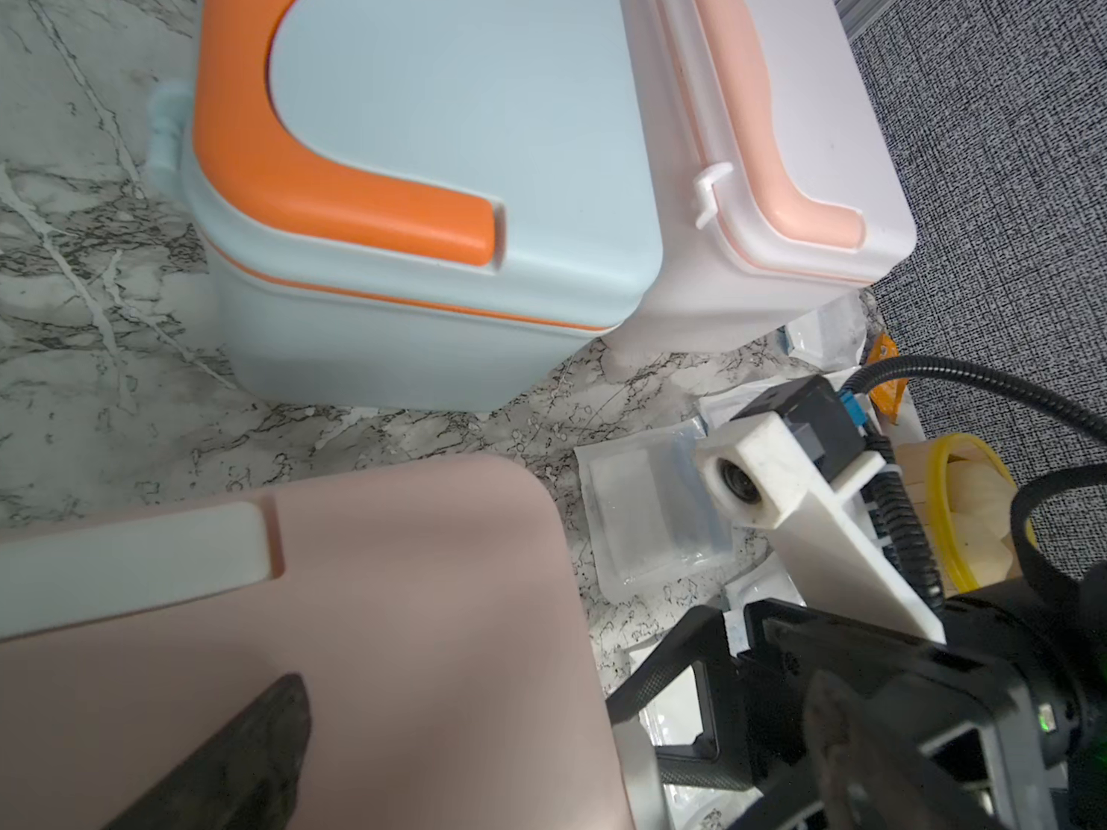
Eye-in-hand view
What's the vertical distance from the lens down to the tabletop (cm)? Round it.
It's 27 cm up.

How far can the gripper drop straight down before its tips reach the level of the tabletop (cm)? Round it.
The tips are 17 cm up.

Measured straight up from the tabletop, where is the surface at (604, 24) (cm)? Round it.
It's 15 cm up.

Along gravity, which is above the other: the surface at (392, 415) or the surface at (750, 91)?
It's the surface at (750, 91).

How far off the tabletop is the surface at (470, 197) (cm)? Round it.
It's 15 cm up.

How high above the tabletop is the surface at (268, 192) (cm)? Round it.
It's 15 cm up.

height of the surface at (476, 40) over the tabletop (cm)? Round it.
Its height is 15 cm.

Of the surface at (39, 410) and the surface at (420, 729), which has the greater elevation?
The surface at (420, 729) is higher.

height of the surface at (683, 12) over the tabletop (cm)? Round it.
Its height is 13 cm.

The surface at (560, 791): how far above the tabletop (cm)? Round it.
It's 16 cm up.

